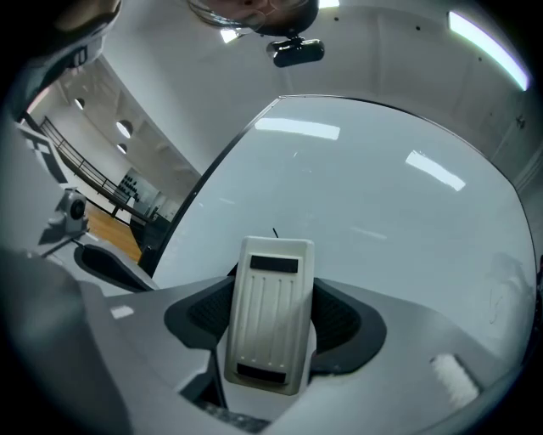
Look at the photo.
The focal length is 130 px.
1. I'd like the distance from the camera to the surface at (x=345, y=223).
Approximately 4.7 in
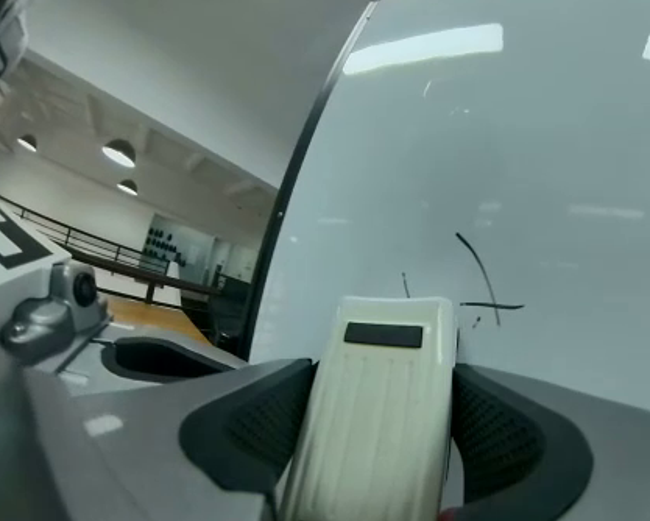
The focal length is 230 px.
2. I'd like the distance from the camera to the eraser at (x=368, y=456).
Approximately 2.6 in
